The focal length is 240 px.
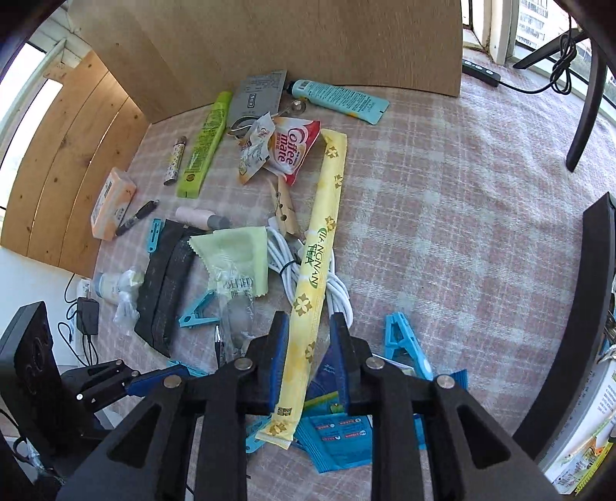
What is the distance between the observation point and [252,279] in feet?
0.57

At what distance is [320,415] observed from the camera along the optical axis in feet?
0.44

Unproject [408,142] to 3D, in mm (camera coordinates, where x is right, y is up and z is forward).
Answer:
(86, 99, 175)

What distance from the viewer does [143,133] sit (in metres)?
0.37

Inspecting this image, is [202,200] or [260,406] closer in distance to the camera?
[260,406]

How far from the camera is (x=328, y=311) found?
166mm

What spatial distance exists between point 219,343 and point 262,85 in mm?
277

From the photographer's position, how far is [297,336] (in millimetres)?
138

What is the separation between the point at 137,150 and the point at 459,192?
1.834 ft

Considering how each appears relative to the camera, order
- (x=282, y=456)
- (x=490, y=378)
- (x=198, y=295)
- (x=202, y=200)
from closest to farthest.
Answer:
(x=490, y=378)
(x=282, y=456)
(x=198, y=295)
(x=202, y=200)

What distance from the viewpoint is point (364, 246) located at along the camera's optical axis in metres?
0.17

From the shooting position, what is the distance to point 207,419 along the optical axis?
51 mm

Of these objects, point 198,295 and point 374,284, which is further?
point 198,295

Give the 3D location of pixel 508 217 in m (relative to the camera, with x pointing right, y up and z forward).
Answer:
(0.155, 0.030, 0.133)

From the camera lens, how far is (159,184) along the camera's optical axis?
0.29 m

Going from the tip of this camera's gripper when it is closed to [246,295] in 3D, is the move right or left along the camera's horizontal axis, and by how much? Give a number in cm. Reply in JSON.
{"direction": "left", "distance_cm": 5.0}

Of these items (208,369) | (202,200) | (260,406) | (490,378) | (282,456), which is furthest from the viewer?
(202,200)

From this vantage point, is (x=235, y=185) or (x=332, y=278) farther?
(x=235, y=185)

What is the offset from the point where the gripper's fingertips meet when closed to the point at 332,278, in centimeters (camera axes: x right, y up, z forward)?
(1.5, 2.2, 3.6)

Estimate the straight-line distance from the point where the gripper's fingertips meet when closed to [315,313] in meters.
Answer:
0.02

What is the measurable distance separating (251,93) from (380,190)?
0.636ft

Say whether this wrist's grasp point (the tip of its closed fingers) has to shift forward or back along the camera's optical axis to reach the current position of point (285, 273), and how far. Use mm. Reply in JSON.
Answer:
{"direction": "forward", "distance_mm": 44}

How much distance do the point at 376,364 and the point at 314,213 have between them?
0.379 ft

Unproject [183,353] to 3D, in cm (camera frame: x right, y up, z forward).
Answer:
(-13.4, -10.3, 21.2)

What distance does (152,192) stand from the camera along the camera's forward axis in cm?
29.6

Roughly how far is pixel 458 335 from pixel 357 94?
23.4 cm

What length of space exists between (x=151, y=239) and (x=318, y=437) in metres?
0.27
